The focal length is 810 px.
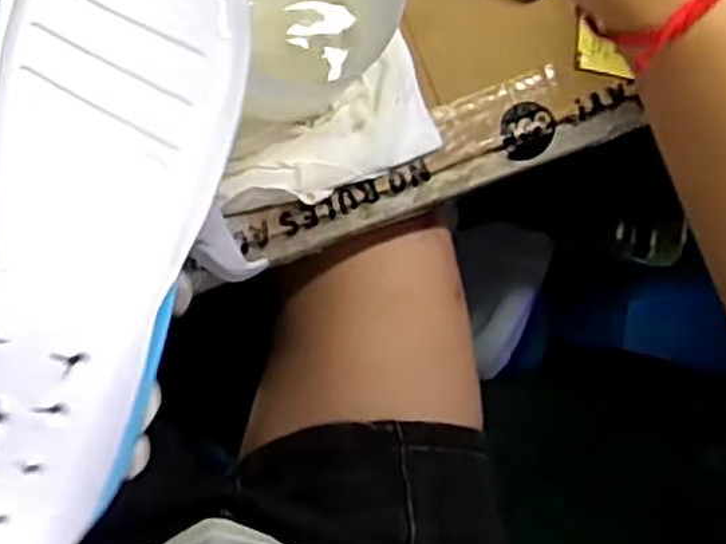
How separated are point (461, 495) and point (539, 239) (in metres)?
0.55

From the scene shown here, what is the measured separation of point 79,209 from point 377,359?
295 mm

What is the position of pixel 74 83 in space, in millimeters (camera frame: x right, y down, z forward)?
(-96, -63, 254)

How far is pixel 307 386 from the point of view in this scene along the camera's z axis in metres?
0.54

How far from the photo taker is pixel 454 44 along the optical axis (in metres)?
0.48

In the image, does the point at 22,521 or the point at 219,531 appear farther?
the point at 219,531

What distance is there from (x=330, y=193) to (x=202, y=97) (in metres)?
0.18

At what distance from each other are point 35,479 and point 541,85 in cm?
36.1

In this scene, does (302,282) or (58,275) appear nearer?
(58,275)

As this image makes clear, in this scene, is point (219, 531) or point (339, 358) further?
point (339, 358)

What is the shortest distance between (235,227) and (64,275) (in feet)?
0.62

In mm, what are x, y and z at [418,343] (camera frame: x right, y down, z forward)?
(32, 44, 528)

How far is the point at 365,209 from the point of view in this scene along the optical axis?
1.540ft

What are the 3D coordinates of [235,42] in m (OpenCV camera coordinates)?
(-0.046, -0.083, 0.283)

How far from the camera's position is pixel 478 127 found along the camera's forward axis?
1.589ft

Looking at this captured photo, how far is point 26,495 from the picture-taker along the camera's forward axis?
256mm

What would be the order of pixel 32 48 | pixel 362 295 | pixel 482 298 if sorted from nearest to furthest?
1. pixel 32 48
2. pixel 362 295
3. pixel 482 298

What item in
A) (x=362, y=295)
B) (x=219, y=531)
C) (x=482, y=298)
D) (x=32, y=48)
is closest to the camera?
(x=32, y=48)

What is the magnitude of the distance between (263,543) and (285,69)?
0.846 ft

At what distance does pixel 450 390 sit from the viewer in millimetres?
541

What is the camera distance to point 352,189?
466mm

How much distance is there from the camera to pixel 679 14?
0.800ft

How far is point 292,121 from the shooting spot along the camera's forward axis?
1.451 ft
